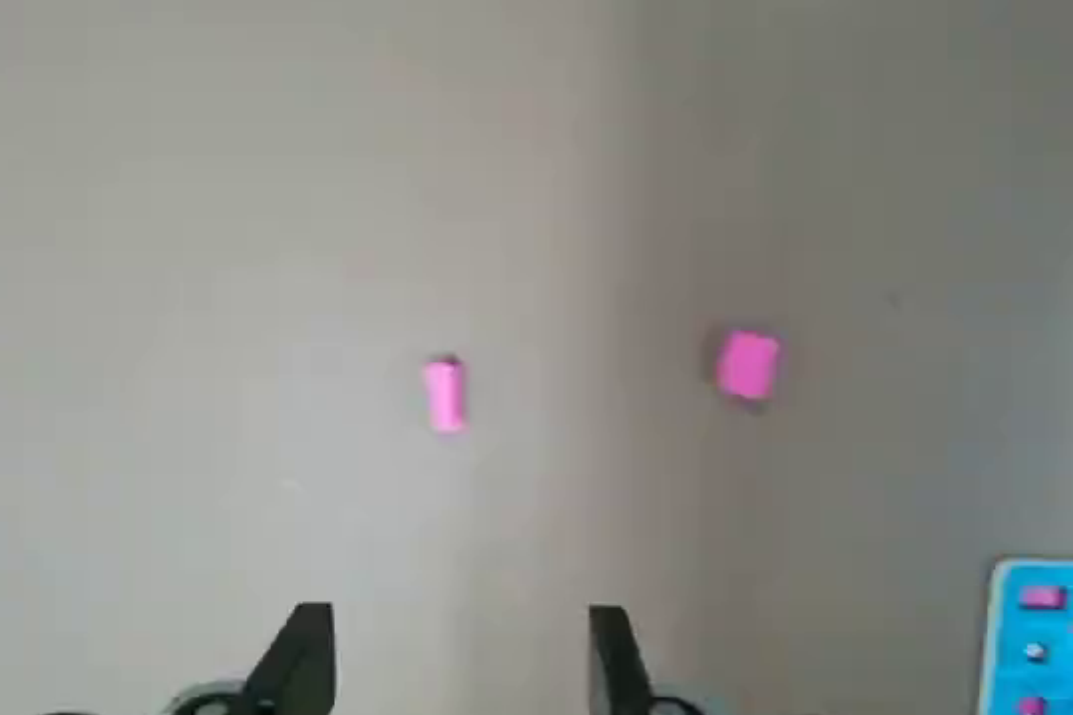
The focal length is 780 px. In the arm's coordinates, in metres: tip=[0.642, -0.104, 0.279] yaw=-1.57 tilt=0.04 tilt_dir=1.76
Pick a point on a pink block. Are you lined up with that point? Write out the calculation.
Pink block: at (747, 359)
Going straight down, the gripper lands at: (520, 412)
Error right in the picture ≈ 0.120 m
Error up in the picture ≈ 0.031 m
Picture right, in the arm's axes = (cos(yaw), sin(yaw)) = (cos(-1.57), sin(-1.57)) = (0.001, -1.000)
Picture up, in the arm's axes = (-sin(yaw), cos(yaw)) = (1.000, 0.001)
Move = error right × picture right + error up × picture up = 0.120 × (0.001, -1.000) + 0.031 × (1.000, 0.001) = (0.031, -0.120) m
Goal = tip + move = (0.642, -0.104) + (0.031, -0.120) = (0.673, -0.224) m
Length of the move = √(0.031² + (-0.120)²) = 0.124 m
Lined up (within 0.02 m)? 0.124 ≥ 0.02, so no
